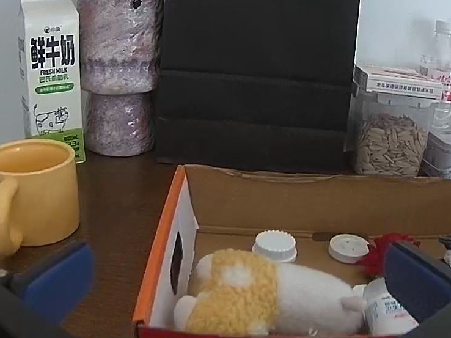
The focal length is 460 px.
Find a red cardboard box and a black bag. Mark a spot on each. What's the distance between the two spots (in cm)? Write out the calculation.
Red cardboard box: pixel (212, 208), depth ≈ 44.0 cm
Black bag: pixel (260, 7), depth ≈ 57.1 cm
Offset in the image plane ≈ 24.1 cm
Depth offset = 57.1 − 44.0 = 13.1 cm
Total distance = √(offset in the image plane² + depth offset²) = √(24.1² + 13.1²) = 27.4 cm
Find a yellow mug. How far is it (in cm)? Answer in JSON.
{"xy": [29, 178], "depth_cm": 36.9}
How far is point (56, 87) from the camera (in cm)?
54.8
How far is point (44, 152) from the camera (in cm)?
44.5
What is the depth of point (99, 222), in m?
0.450
